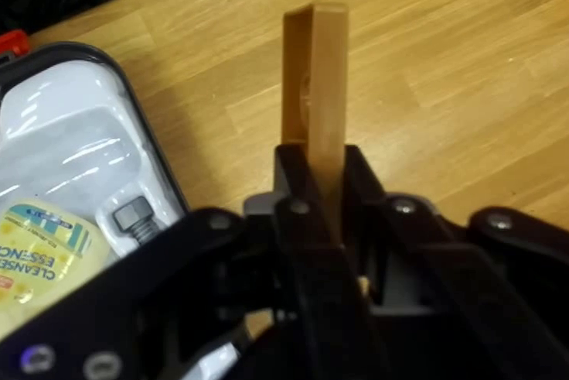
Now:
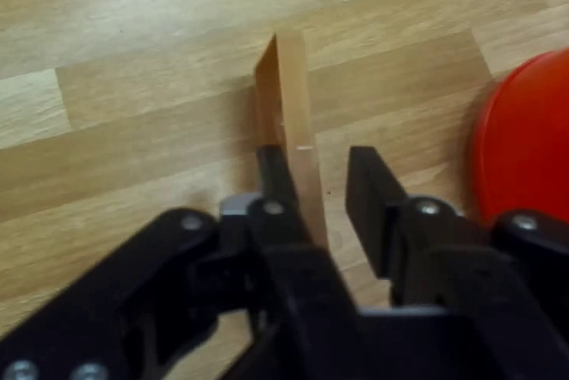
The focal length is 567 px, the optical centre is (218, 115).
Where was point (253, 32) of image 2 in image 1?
[489, 134]
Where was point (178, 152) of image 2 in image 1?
hidden
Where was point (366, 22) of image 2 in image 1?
[564, 110]
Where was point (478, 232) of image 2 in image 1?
on the gripper
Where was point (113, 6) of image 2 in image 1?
[395, 134]
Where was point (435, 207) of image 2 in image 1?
on the gripper
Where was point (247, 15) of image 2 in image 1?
[482, 122]
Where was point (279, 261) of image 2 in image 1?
on the gripper
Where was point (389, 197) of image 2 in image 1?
on the gripper
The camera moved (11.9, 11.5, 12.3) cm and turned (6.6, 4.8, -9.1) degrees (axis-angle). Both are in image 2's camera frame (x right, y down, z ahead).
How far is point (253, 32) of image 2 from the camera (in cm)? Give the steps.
Match in image 1: (489, 134)
Lens distortion: small
Corrected for the turn = (489, 134) rotated by (-6.6, -4.8, 9.1) degrees = (425, 236)
Disparity in y = 236 - 32 = 204 px
Pixels from centre = 236 - 115 = 121 px
Depth = (focal length * move down - pixels from centre * move ahead) / disparity = (567 * 11.5 - 121 * 12.3) / 204 = (6520.5 - 1488.3) / 204 = 5032.2 / 204 = 24.7 cm
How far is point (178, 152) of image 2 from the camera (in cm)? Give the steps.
Match in image 1: hidden, so can't triangulate
Depth by eye ~ 22.9 cm
